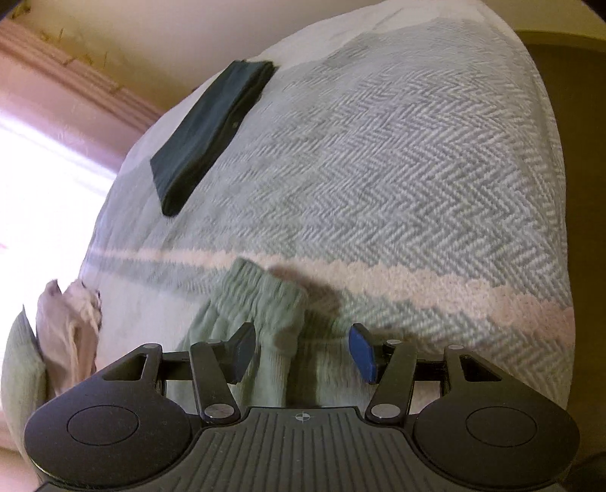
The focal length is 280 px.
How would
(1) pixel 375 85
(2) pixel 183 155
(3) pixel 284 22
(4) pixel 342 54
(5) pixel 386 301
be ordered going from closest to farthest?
(5) pixel 386 301
(1) pixel 375 85
(4) pixel 342 54
(2) pixel 183 155
(3) pixel 284 22

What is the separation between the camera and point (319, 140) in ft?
0.879

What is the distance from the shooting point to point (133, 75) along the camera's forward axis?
147.1 cm

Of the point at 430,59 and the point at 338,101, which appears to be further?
the point at 338,101

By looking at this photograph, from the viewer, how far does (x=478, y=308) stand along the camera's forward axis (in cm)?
14.1

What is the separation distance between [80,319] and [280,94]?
0.720 meters

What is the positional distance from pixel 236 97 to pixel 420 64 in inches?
12.28

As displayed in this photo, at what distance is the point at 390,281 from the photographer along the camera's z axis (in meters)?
0.180

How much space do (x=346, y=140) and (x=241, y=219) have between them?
140 mm

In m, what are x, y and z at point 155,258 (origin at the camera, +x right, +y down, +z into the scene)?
(-0.251, -0.011, 0.442)

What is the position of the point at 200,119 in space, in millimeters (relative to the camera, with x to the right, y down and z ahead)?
(-200, -289, 487)

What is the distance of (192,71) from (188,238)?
1736 mm

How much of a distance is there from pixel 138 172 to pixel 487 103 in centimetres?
93.0

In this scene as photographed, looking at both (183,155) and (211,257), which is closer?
(211,257)

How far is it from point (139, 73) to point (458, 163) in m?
2.243

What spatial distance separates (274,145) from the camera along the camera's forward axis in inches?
12.52

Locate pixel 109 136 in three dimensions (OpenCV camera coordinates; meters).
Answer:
(-1.238, -0.826, 1.381)

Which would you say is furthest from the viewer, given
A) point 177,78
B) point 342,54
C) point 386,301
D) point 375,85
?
point 177,78

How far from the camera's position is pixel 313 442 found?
50 mm

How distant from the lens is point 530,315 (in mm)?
119

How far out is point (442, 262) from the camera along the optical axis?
0.163 meters

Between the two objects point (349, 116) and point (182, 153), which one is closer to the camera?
point (349, 116)

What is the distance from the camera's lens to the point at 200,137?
1.465 ft
